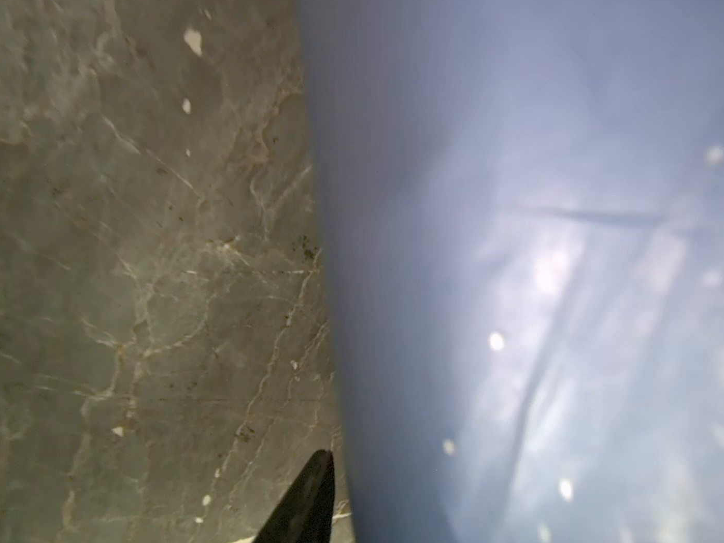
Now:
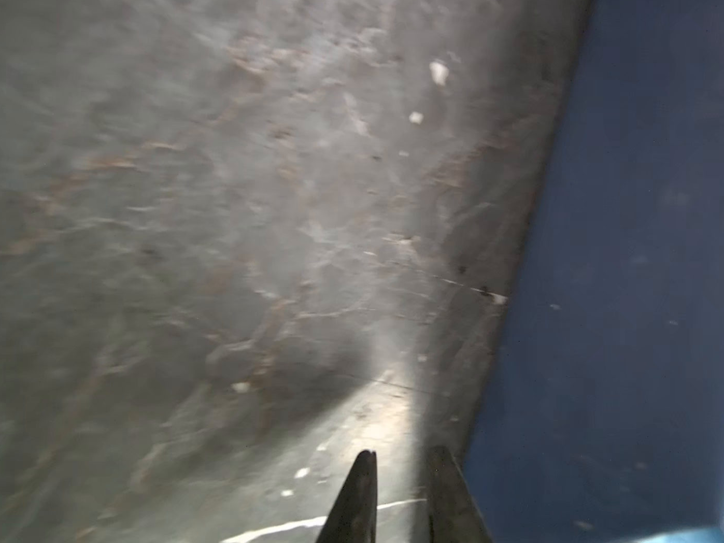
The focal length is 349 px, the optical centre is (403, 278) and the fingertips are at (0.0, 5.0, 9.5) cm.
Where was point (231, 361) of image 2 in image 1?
[101, 410]
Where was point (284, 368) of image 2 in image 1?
[151, 406]
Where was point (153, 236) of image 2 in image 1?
out of view
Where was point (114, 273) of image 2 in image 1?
out of view
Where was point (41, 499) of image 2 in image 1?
[6, 542]
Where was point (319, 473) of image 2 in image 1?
[224, 499]
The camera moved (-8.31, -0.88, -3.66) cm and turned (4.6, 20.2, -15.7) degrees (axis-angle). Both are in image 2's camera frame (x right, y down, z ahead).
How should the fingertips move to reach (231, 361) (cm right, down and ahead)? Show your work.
In image 1: (101, 410)
Lens distortion: small
Corrected for the turn = (101, 410) rotated by (-4.6, -20.2, 15.7) degrees = (-307, 366)
Shift in x = -307 - 231 = -538 px
Pixels from centre = -307 - 403 = -710 px
Depth = (focal length · move right - pixels from centre · move ahead) / shift = (349 · (-8.31) - (-710) · (-3.66)) / (-538) = (-2900.19 - 2598.6) / (-538) = -5498.79 / (-538) = 10.2 cm
Right of the camera = (x - centre x) · depth / focal length = (231 - 403) · 10.2 / 349 = -5.0 cm
Down from the camera = (y - centre y) · depth / focal length = (361 - 278) · 10.2 / 349 = 2.4 cm
From the fingertips = (right, down, depth) - fingertips = (-5.0, 2.4, 10.2) - (0.0, 5.0, 9.5) = (-5.0, -2.6, 0.7) cm
Between the fingers? no
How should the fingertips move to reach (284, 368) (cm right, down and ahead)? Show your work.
In image 1: (151, 406)
Lens distortion: small
Corrected for the turn = (151, 406) rotated by (-4.6, -20.2, 15.7) degrees = (-183, 375)
Shift in x = -183 - 284 = -467 px
Pixels from centre = -183 - 403 = -586 px
Depth = (focal length · move right - pixels from centre · move ahead) / shift = (349 · (-8.31) - (-586) · (-3.66)) / (-467) = (-2900.19 - 2144.76) / (-467) = -5044.95 / (-467) = 10.8 cm
Right of the camera ≈ -3.7 cm
Down from the camera ≈ 2.6 cm
From the fingertips = (right, down, depth) - fingertips = (-3.7, 2.6, 10.8) - (0.0, 5.0, 9.5) = (-3.7, -2.4, 1.3) cm
Between the fingers? no
